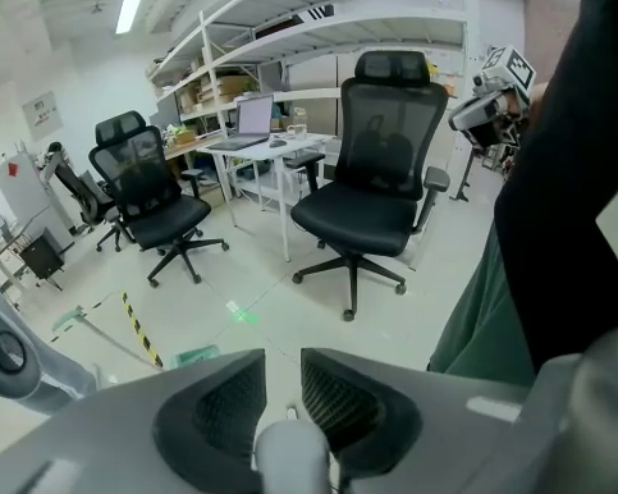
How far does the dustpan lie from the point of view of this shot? about 780 mm
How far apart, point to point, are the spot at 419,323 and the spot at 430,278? about 375 mm
